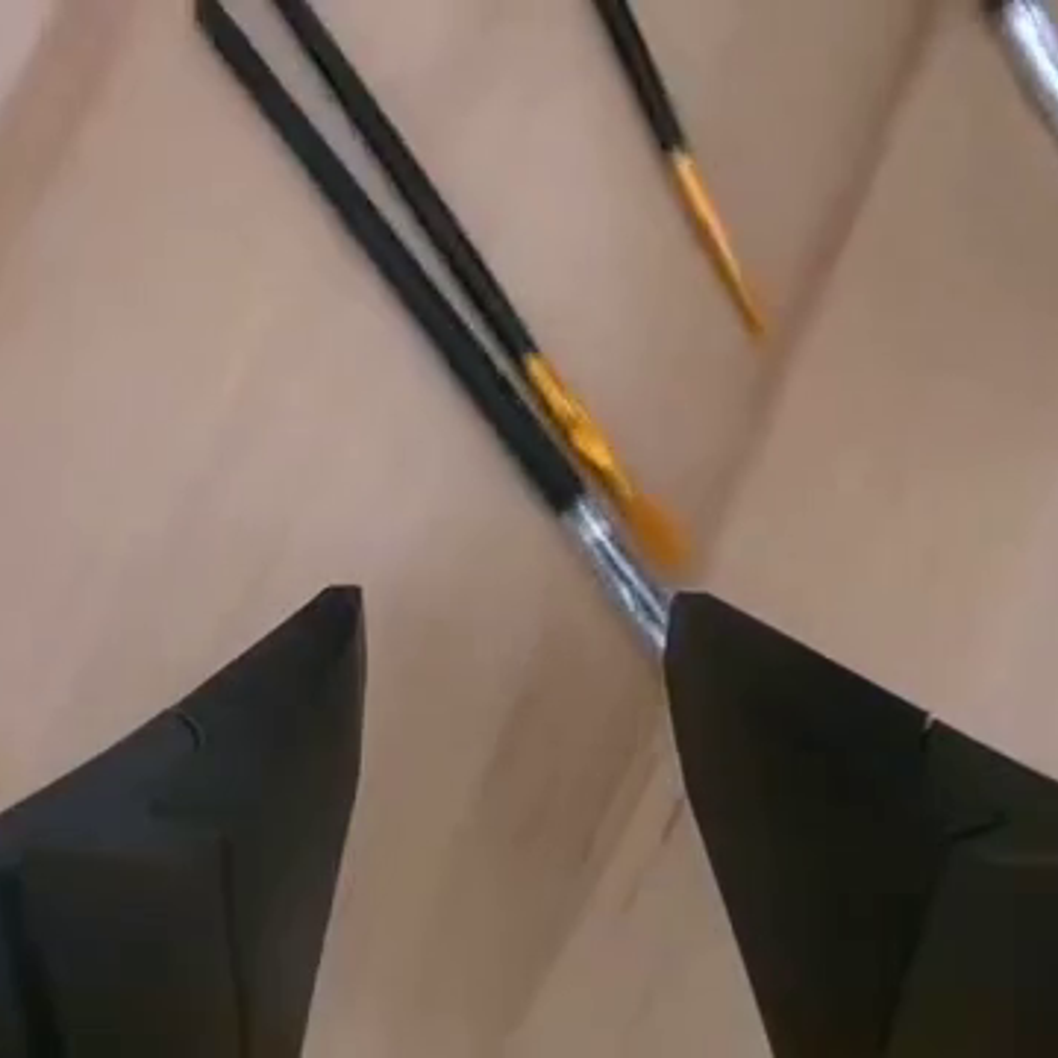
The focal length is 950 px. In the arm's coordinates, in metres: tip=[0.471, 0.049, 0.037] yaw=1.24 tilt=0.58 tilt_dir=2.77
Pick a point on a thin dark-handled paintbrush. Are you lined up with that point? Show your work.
Thin dark-handled paintbrush: pixel (642, 598)
Going straight down, the gripper lands at: (499, 710)
Error right in the picture ≈ 0.022 m
Error up in the picture ≈ 0.018 m
Picture right, in the arm's axes = (cos(yaw), sin(yaw)) = (cos(1.24), sin(1.24)) = (0.325, 0.946)
Picture up, in the arm's axes = (-sin(yaw), cos(yaw)) = (-0.946, 0.325)
Move = error right × picture right + error up × picture up = 0.022 × (0.325, 0.946) + 0.018 × (-0.946, 0.325) = (-0.010, 0.027) m
Target = tip + move = (0.471, 0.049) + (-0.010, 0.027) = (0.461, 0.076) m
Distance to move = √((-0.010)² + 0.027²) = 0.029 m
Lined up (within 0.02 m)? 0.029 ≥ 0.02, so no
